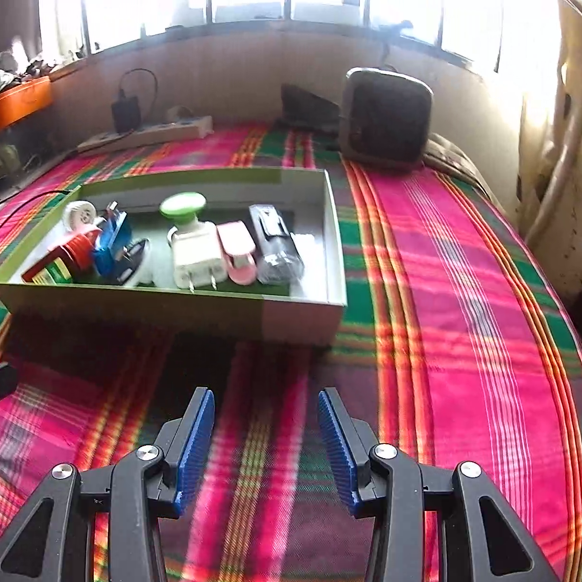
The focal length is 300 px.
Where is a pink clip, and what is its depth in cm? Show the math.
Location: (236, 241)
Endpoints: (225, 256), (255, 249)
Apparent size = √((255 − 225)² + (256 − 249)²) = 31 px
Real size ≈ 1.8 cm
Depth = focal length × real size ÷ apparent size = 300 × 1.8 ÷ 31 = 17.4 cm
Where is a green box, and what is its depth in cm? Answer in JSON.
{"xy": [306, 314], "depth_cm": 13.7}
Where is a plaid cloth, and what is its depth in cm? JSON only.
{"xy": [457, 351], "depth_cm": 15.1}
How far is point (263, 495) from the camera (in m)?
0.110
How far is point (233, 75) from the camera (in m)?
0.397
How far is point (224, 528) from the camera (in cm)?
10.0
